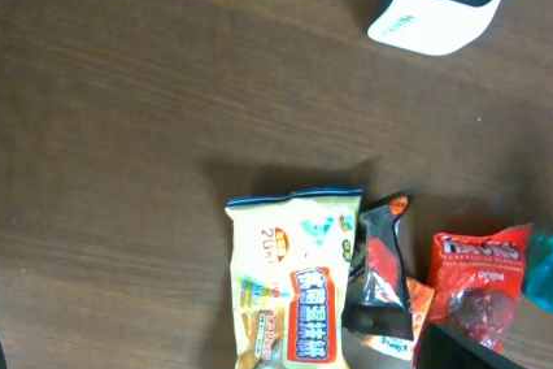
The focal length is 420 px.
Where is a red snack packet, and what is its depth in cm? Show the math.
Pixel: (477, 272)
Edges: (429, 276), (519, 289)
Apparent size = √((519 - 429)² + (289 - 276)²) = 91 px
Actual size ≈ 8.5 cm
Depth = focal length × actual size / apparent size = 420 × 8.5 / 91 = 39.2 cm
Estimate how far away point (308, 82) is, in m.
0.400
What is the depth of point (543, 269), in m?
0.439
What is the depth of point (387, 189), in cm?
41.9
